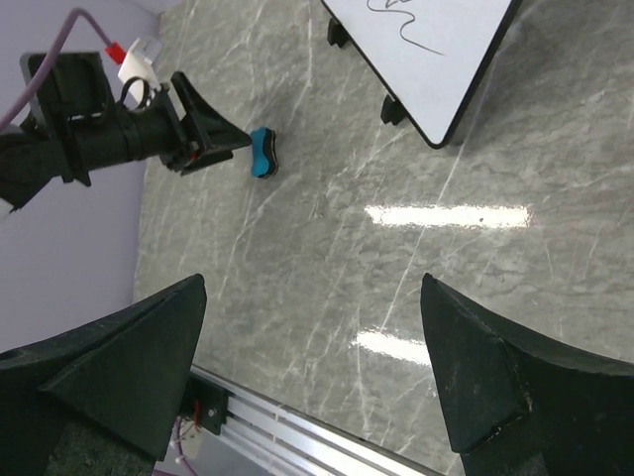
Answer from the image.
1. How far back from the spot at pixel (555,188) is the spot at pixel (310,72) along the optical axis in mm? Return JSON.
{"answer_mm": 203}
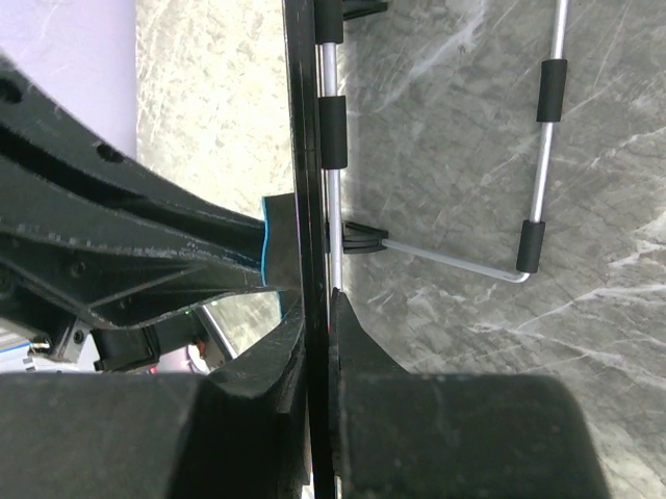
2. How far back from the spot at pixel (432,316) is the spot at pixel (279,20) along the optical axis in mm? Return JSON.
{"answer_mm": 44}
